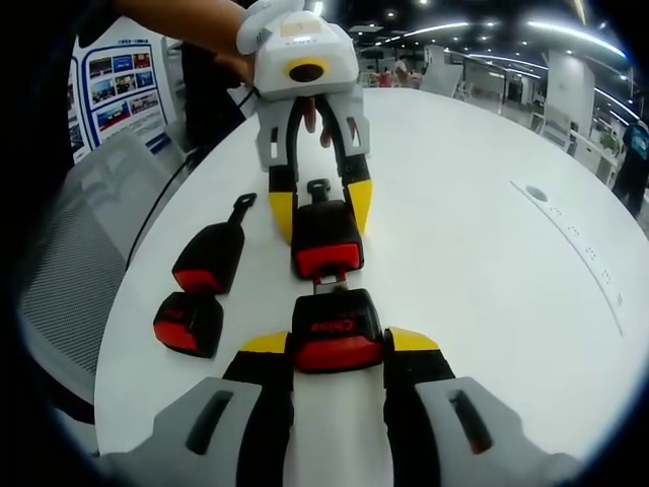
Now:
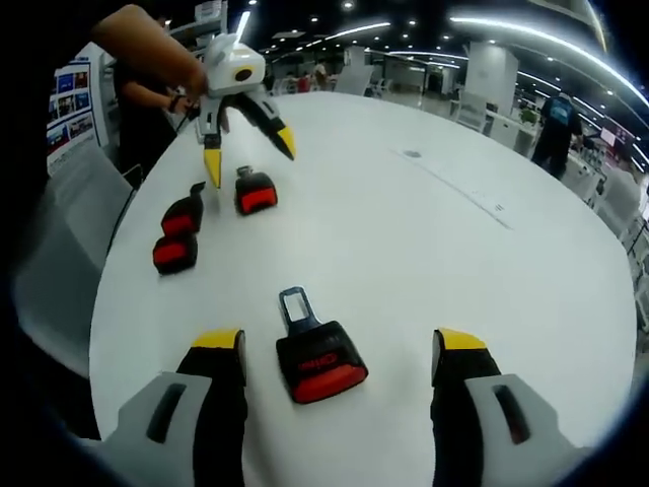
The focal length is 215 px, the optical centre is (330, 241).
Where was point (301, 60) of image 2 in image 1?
[381, 55]
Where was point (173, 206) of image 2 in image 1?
[195, 245]
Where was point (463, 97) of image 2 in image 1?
[547, 112]
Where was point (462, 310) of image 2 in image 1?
out of view
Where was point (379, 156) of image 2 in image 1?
[501, 190]
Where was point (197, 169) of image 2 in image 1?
[253, 171]
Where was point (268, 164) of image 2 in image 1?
hidden
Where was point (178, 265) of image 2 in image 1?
[191, 358]
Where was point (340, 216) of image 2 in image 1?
[464, 315]
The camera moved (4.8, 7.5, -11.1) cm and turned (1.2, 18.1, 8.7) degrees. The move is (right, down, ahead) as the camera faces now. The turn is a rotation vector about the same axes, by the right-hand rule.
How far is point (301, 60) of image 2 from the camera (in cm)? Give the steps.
Match in image 1: (381, 55)
Lens distortion: too large to triangulate
Depth: about 405.4 cm
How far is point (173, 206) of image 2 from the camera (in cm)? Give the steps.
Match in image 1: (195, 245)
Lens distortion: too large to triangulate
Depth: about 22.9 cm
